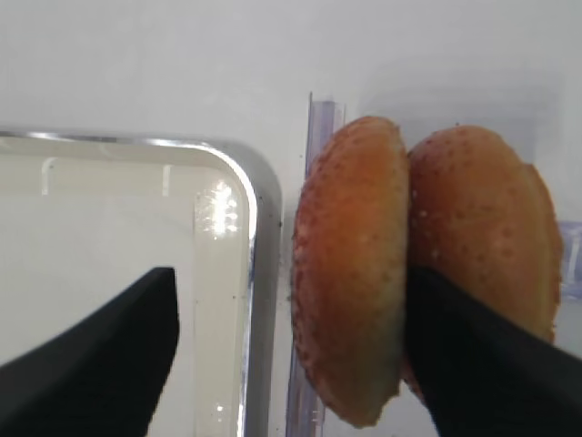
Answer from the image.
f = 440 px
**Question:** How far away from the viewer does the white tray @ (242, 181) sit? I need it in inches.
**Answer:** Close to 7.4 inches.

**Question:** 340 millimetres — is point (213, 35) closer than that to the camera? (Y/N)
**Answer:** Y

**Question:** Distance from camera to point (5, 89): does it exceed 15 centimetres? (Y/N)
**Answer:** Y

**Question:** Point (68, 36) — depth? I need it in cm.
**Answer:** Close to 20.8 centimetres.

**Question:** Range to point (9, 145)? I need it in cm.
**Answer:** I'd estimate 20.6 centimetres.

